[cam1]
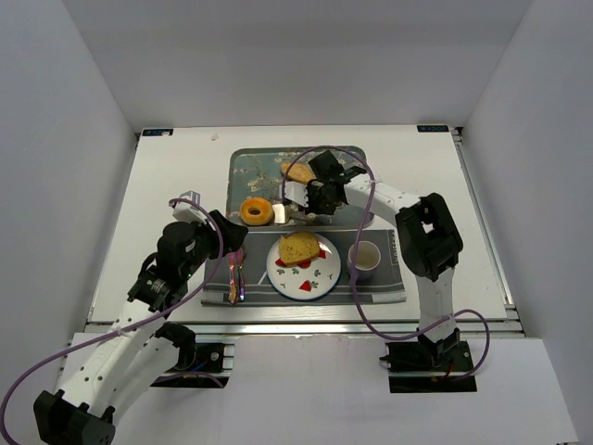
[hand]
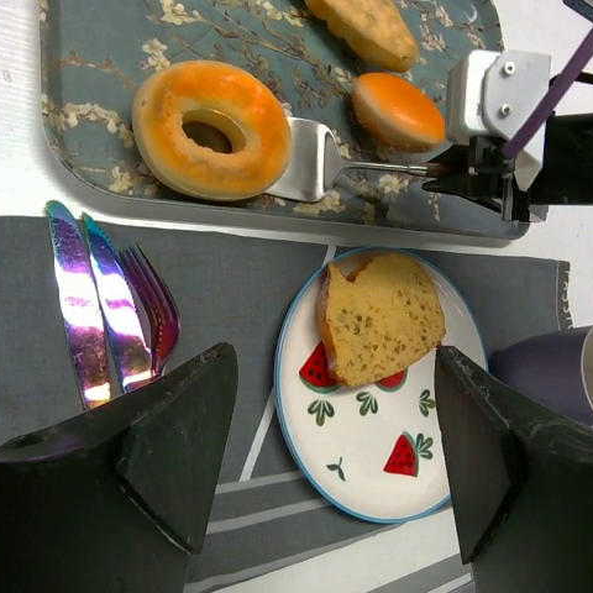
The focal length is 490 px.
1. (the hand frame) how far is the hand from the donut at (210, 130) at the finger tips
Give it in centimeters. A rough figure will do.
22cm
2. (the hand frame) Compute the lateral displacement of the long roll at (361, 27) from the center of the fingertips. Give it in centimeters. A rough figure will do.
1cm right
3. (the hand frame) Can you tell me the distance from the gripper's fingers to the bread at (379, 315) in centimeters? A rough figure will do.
20cm
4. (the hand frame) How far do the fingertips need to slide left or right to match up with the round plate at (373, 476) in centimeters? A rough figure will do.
2cm right
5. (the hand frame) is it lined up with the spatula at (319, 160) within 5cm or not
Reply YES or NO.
NO
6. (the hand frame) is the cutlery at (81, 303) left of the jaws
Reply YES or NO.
YES
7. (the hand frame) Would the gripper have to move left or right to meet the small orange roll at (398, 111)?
Right
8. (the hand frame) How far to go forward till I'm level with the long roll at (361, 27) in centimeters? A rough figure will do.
33cm
